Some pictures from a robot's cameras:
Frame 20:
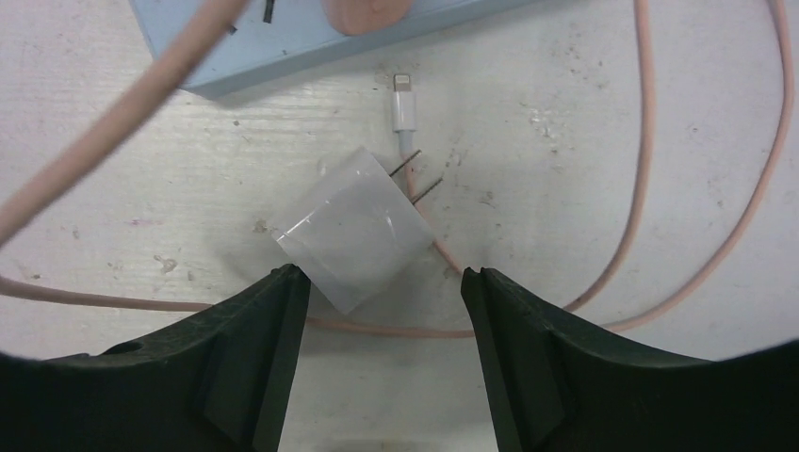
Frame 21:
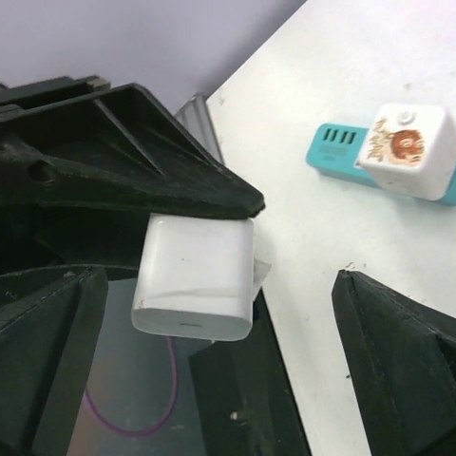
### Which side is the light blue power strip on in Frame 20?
left

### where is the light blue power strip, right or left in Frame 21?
right

